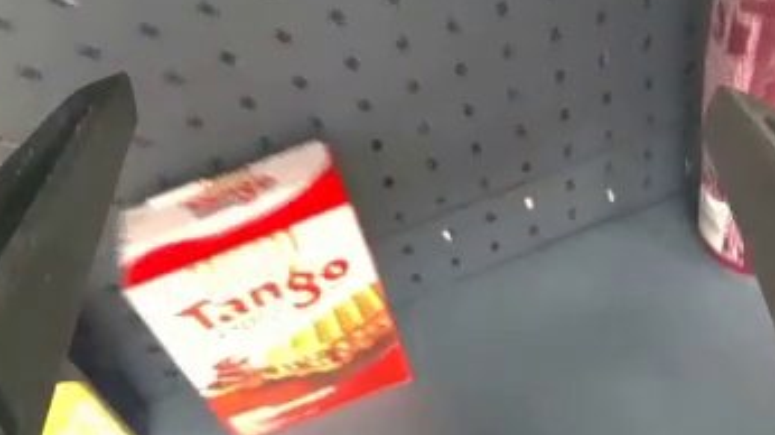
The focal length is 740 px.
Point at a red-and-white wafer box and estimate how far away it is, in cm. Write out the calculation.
Location: (272, 297)
Edge pixels: (154, 336), (371, 256)
Apparent size = √((371 - 154)² + (336 - 256)²) = 231 px
Real size ≈ 10.1 cm
Depth = focal length × real size / apparent size = 740 × 10.1 / 231 = 32.4 cm
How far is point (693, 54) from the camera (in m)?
0.40
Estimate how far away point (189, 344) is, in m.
0.33
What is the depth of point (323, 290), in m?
0.33
